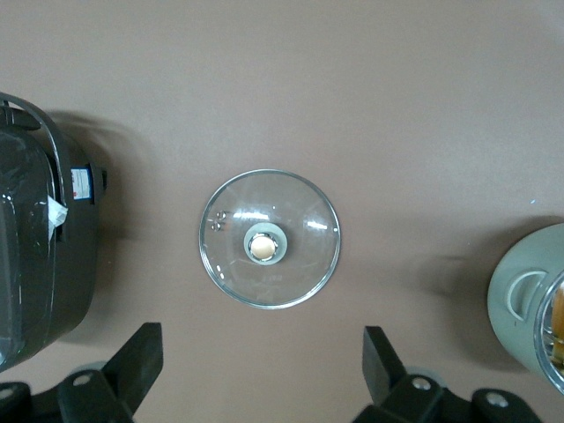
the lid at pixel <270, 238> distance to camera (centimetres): 52.8
